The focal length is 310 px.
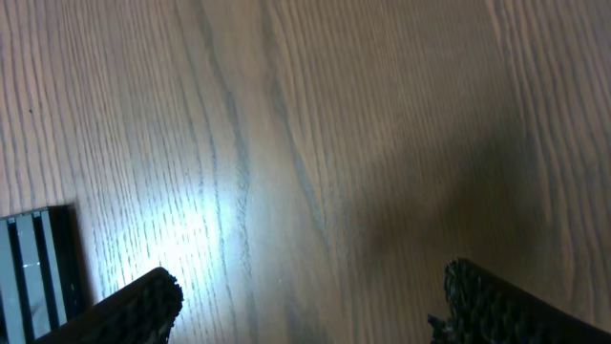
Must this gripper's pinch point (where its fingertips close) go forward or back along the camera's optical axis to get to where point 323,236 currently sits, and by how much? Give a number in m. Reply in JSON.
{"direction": "forward", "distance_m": 0.157}

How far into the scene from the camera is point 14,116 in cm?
26.2

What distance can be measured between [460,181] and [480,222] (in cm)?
3.7

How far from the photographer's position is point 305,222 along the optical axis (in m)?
0.25

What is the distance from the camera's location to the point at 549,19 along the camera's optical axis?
26.2cm

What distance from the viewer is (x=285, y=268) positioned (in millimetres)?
251

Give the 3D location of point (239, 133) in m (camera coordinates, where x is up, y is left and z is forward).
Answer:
(0.033, 0.057, 0.259)

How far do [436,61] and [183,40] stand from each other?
0.711 feet

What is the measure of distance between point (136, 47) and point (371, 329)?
30.7 cm

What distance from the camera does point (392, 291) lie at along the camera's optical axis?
24.9 centimetres

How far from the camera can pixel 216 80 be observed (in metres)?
0.26

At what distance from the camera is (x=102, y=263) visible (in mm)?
253

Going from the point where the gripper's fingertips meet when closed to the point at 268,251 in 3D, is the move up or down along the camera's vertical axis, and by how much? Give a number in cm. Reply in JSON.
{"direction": "down", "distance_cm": 3.0}

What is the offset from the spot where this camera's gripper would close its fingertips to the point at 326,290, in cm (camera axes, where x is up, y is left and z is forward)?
(-6.2, -1.6, 15.4)

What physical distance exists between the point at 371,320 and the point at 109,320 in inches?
8.55

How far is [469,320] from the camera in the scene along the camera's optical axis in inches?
3.51

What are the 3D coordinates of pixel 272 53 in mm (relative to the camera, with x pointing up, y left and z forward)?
(101, 30, 263)

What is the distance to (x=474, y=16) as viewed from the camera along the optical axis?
0.864ft

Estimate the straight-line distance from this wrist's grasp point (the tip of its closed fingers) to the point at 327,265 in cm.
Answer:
16.2

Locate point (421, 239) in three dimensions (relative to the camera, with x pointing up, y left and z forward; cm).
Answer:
(-5.4, -9.3, 25.1)

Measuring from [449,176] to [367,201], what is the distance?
71 mm

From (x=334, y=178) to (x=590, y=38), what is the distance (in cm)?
24.8
